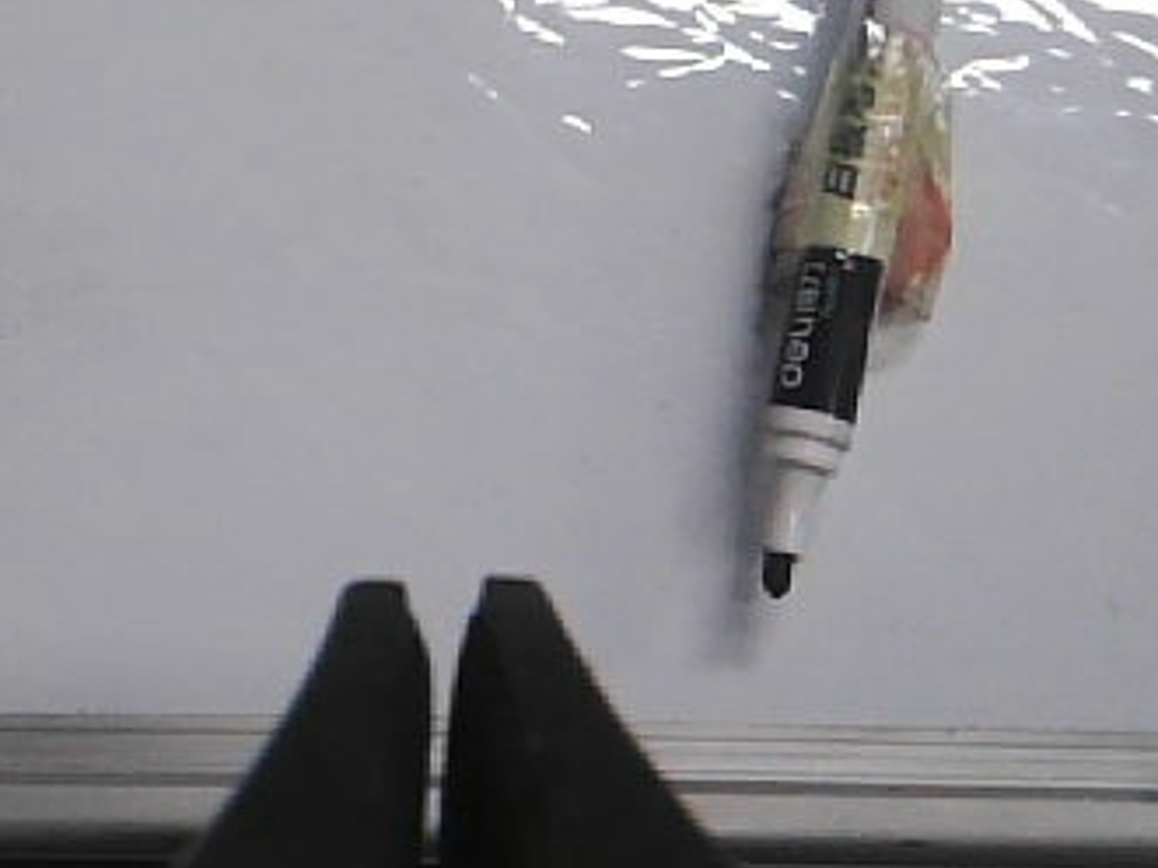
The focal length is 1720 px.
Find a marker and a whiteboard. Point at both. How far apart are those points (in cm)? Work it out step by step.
Marker: pixel (855, 152), depth ≈ 29.1 cm
Whiteboard: pixel (64, 5), depth ≈ 32.2 cm
Offset across the image ≈ 14.3 cm
Depth offset = 32.2 - 29.1 = 3.1 cm
Straight-line distance = sqrt(offset across the image^2 + depth offset^2) = sqrt(14.3^2 + 3.1^2) = 14.6 cm
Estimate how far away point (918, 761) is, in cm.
28.1
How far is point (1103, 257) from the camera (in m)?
0.313
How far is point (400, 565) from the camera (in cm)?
28.9
